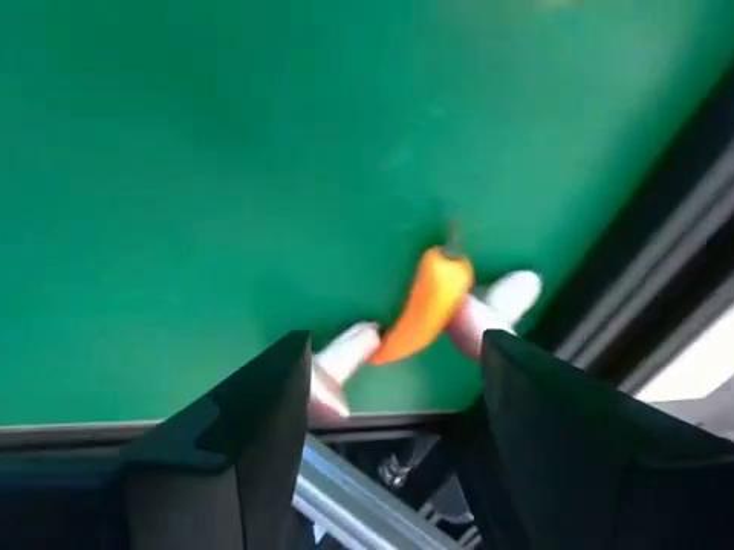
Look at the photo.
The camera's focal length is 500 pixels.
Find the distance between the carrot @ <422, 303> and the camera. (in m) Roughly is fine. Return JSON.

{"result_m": 0.15}

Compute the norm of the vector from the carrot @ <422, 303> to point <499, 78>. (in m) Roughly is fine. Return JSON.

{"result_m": 0.07}

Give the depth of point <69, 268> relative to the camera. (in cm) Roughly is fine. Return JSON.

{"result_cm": 13}

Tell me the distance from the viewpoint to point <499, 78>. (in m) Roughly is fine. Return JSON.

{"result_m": 0.12}

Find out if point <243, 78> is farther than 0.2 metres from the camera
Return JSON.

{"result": false}

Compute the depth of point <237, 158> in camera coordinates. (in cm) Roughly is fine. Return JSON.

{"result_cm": 12}

